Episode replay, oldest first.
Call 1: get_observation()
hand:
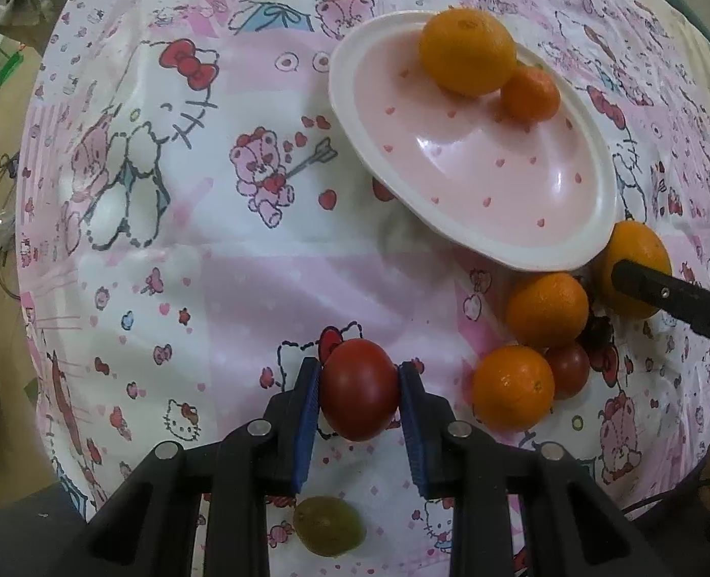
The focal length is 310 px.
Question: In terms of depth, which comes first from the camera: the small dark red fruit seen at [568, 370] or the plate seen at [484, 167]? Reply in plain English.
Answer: For the small dark red fruit seen at [568, 370] versus the plate seen at [484, 167], closer to the camera is the small dark red fruit.

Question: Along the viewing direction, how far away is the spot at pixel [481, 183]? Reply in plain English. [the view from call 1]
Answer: The camera is separated from the spot at pixel [481, 183] by 6 inches.

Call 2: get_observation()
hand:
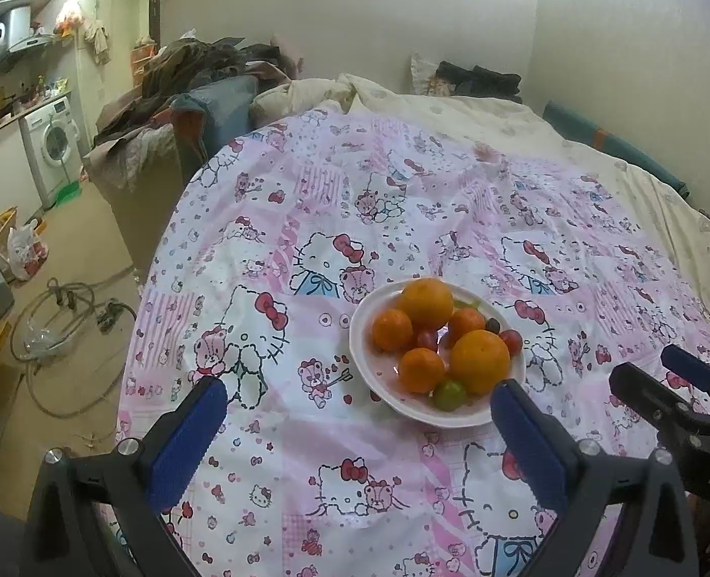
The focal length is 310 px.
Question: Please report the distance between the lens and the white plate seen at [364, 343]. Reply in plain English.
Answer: Looking through the camera, the white plate seen at [364, 343] is about 13 inches away.

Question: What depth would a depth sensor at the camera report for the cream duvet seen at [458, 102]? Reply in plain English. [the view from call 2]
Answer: The distance between the camera and the cream duvet seen at [458, 102] comes out to 46 inches.

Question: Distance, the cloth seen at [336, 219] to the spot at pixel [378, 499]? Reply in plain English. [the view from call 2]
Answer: Taking depth into account, the cloth seen at [336, 219] and the spot at pixel [378, 499] are 16 inches apart.

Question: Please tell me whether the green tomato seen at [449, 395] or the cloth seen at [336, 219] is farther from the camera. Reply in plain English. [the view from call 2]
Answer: Depth comparison of the green tomato seen at [449, 395] and the cloth seen at [336, 219]: the farther is the cloth.

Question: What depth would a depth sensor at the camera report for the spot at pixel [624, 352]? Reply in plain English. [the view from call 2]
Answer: The spot at pixel [624, 352] lies at roughly 13 inches from the camera.

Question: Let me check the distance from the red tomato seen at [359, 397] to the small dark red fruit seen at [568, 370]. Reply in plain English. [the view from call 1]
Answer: The actual distance between the red tomato seen at [359, 397] and the small dark red fruit seen at [568, 370] is close to 4 inches.

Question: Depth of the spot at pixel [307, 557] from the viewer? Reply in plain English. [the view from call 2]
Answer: The spot at pixel [307, 557] is at a depth of 6 inches.

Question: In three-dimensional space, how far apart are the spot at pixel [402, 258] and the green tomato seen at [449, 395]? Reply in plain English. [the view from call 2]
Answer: The segment joining the spot at pixel [402, 258] and the green tomato seen at [449, 395] has a length of 8 inches.

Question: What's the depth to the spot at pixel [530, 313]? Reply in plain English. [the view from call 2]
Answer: The estimated depth of the spot at pixel [530, 313] from the camera is 14 inches.

